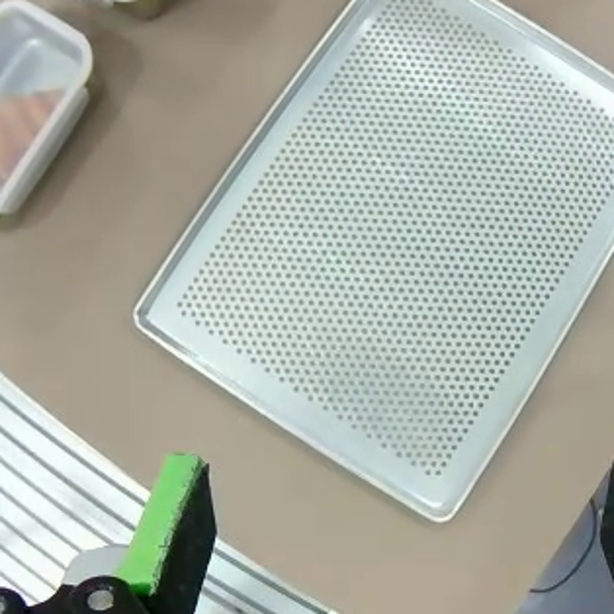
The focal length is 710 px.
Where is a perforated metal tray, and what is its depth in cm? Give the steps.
Position in the image: (382, 276)
Edge pixels: (285, 427), (538, 27)
Apparent size = sqrt((538 - 285)**2 + (427 - 27)**2) = 473 px
Physical size ~ 40.9 cm
Distance = focal length * physical size / apparent size = 710 * 40.9 / 473 = 61.4 cm
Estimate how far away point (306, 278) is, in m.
0.574
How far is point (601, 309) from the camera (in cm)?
58.7
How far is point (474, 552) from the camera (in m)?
0.557
